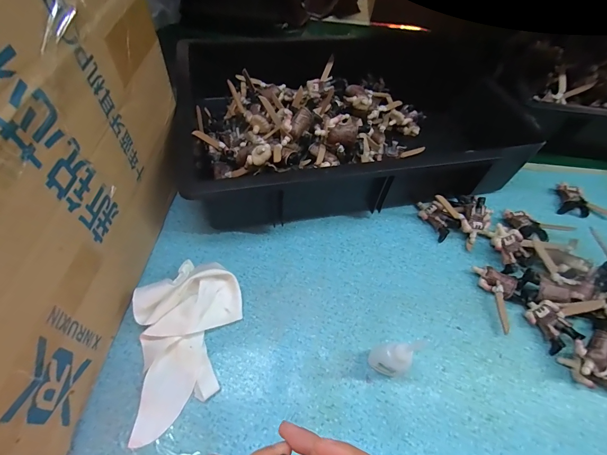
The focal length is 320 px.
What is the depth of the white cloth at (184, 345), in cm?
31.5
